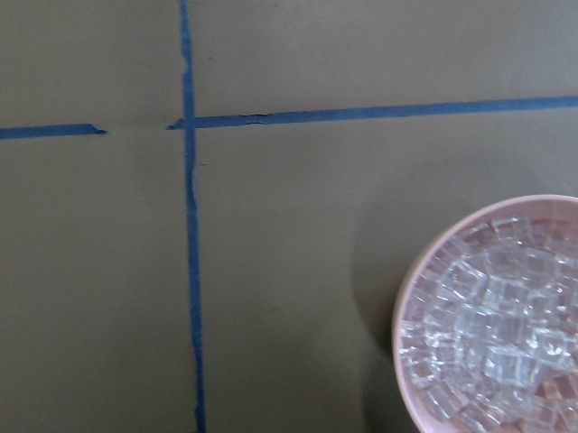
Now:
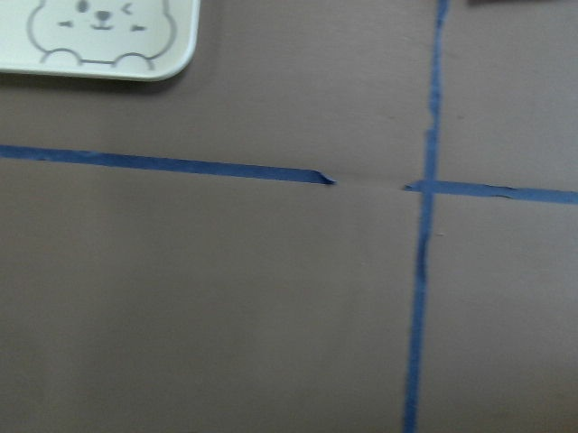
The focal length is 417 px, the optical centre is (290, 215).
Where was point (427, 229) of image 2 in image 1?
[192, 161]
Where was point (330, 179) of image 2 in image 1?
[101, 129]
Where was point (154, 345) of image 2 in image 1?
out of view
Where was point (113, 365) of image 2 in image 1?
out of view
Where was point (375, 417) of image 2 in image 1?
[165, 324]
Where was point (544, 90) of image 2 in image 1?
[283, 22]
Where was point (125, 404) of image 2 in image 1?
out of view
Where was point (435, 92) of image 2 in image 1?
[185, 39]
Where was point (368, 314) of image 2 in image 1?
[150, 240]
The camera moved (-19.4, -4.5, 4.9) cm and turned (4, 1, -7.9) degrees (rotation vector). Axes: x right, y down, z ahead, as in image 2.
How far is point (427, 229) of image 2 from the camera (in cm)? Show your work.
In image 1: (192, 161)
Lens distortion: small
Without the rotation = (192, 161) rotated by (-4, -1, 7.9) degrees = (191, 177)
Shift in x = 191 - 427 = -236 px
Pixels from centre = 191 - 290 = -99 px
Depth = (focal length * move right - pixels from centre * move ahead) / shift = (417 * (-19.4) - (-99) * 4.9) / (-236) = (-8089.8 - (-485.1)) / (-236) = -7604.7 / (-236) = 32.2 cm
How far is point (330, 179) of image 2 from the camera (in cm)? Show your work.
In image 1: (101, 129)
Lens distortion: small
Without the rotation = (101, 129) rotated by (-4, -1, 7.9) degrees = (106, 133)
Shift in x = 106 - 330 = -224 px
Pixels from centre = 106 - 290 = -184 px
Depth = (focal length * move right - pixels from centre * move ahead) / shift = (417 * (-19.4) - (-184) * 4.9) / (-224) = (-8089.8 - (-901.6)) / (-224) = -7188.2 / (-224) = 32.1 cm
